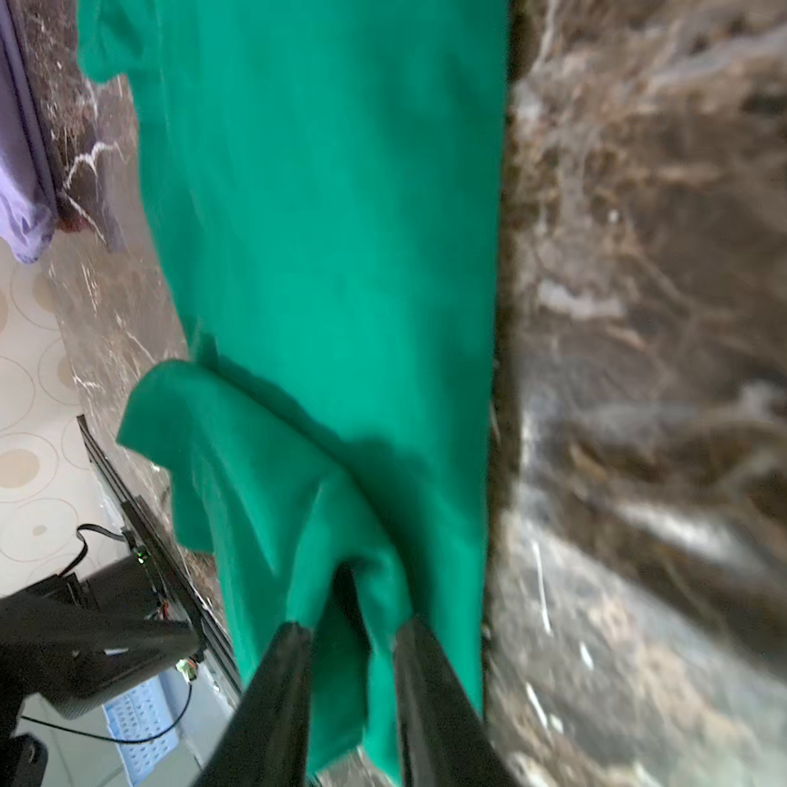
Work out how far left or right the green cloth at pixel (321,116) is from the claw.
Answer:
0.7 cm to the left
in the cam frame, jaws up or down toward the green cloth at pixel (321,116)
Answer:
Up
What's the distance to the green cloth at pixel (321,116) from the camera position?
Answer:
9.4 cm
